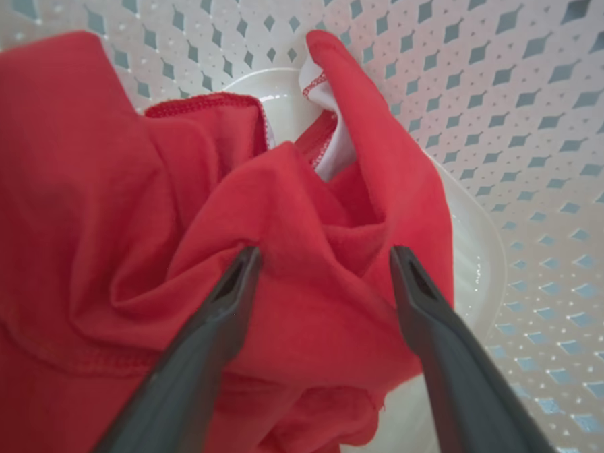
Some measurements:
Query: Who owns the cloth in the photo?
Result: Can't tell from the photo
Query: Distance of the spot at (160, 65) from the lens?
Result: 0.127 metres
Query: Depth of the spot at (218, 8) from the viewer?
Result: 0.128 metres
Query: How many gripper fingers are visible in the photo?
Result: There are two gripper fingers visible.
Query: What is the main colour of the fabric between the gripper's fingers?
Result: Red
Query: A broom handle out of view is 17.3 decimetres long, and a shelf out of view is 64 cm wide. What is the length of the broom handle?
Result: The broom handle is 17.3 decimetres long.
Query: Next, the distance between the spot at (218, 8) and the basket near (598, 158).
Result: 0.153 metres
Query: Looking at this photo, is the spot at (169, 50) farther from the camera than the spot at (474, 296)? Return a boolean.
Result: false
